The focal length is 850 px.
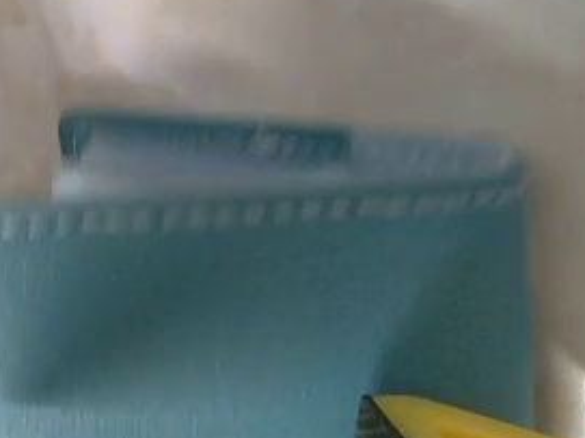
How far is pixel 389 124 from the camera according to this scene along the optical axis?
0.369ft

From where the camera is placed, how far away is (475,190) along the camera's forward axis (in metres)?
0.094

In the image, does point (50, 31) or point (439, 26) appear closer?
point (439, 26)

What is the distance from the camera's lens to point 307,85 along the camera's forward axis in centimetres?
11.8

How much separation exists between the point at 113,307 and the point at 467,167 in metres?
0.045

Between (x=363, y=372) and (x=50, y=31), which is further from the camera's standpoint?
(x=50, y=31)

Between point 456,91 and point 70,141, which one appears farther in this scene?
point 70,141

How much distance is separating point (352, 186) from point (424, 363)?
2.1cm

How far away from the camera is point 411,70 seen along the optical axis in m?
0.108

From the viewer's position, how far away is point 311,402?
0.097 metres

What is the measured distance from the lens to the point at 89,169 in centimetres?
13.6

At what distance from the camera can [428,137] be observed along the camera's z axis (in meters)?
0.109

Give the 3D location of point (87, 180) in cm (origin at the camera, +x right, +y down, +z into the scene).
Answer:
(-3.3, -0.6, 13.4)

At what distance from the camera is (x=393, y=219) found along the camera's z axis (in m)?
0.092

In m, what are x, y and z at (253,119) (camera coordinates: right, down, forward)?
(-0.006, -0.015, 0.125)

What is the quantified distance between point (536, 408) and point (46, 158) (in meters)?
0.096

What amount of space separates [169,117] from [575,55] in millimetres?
63

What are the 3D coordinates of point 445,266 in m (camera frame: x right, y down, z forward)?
(0.016, 0.005, 0.094)

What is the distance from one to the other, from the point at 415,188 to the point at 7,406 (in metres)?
0.052

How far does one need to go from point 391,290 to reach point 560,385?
3.0 cm

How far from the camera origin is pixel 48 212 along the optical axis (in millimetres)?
90
